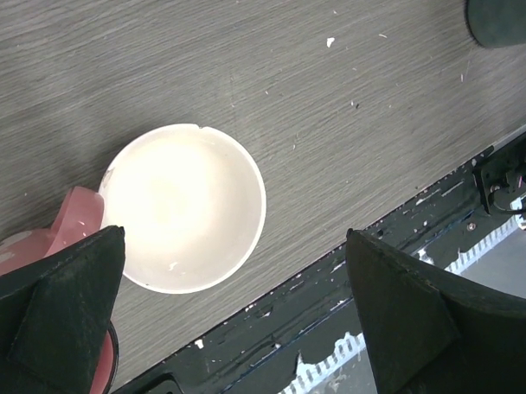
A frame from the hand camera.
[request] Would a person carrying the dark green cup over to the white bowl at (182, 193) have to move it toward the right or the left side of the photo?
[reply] left
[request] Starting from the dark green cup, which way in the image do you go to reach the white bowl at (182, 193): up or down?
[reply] down
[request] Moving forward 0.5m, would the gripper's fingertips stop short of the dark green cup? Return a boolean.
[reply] false
